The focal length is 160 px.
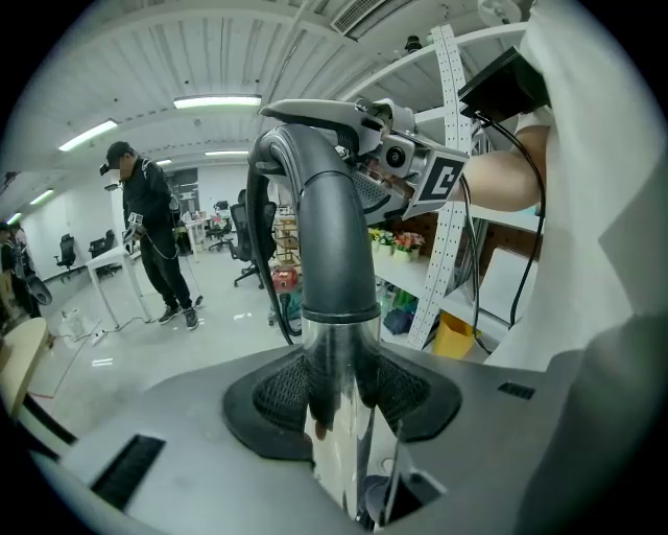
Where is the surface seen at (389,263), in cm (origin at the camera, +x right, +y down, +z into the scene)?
(35.2, -1.9, 106.5)

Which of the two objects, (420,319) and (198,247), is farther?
(198,247)

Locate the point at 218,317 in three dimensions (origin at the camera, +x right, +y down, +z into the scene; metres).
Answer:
(-1.159, 0.488, 1.273)

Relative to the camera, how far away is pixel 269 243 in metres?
1.800

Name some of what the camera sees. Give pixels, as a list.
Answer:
- shiny metal tube (336, 450)
- dark curved handle (318, 200)

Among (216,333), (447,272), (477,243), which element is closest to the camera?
(447,272)

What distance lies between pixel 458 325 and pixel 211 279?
284.2 centimetres

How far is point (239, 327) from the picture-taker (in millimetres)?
1195

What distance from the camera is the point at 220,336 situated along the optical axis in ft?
3.486

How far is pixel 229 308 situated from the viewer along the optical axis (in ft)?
4.630

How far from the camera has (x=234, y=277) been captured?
2.053 meters

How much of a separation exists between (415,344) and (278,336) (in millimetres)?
991

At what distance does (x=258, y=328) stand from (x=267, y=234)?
3.522ft

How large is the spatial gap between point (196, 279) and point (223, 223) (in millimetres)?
1977

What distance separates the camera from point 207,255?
2.933 metres

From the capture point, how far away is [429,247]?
127.9 centimetres

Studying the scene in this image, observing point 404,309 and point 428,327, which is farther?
point 404,309

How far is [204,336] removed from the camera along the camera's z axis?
102.5 centimetres
